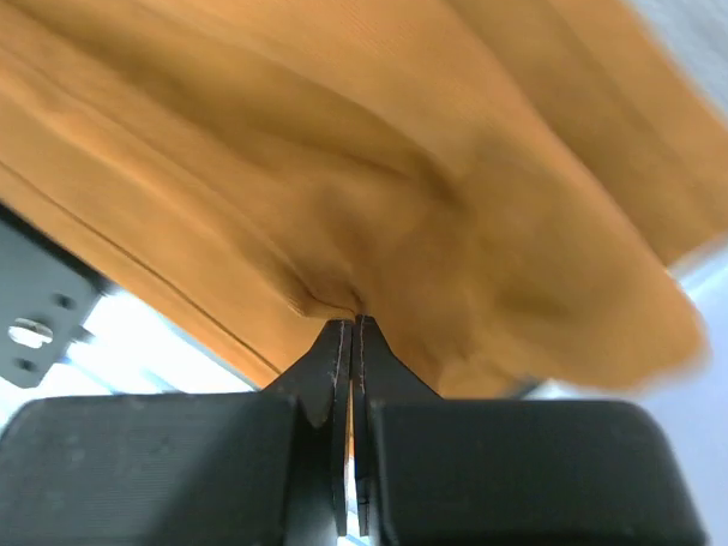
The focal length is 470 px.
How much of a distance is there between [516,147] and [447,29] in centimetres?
3.9

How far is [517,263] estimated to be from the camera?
154 mm

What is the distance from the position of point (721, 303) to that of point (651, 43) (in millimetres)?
101

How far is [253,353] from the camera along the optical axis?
179 mm

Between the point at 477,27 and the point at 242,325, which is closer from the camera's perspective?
the point at 477,27

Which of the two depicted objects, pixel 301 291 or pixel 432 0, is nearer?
pixel 432 0

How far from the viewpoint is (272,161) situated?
15.2cm

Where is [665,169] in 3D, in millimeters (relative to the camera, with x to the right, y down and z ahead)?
(96, -33, 149)

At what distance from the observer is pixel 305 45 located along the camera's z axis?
133 millimetres

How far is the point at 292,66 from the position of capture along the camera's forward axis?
0.450 ft

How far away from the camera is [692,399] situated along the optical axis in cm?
19.3

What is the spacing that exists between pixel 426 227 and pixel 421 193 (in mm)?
12

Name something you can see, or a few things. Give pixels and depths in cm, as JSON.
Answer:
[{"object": "trousers", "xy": [372, 186], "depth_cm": 15.3}]

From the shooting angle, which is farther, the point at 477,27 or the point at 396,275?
the point at 396,275

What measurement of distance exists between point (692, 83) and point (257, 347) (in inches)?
6.54

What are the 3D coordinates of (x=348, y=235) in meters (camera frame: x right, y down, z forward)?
(-0.005, -0.013, 0.159)

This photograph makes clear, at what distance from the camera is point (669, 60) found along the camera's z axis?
0.446ft

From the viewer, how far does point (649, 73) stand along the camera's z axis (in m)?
0.14
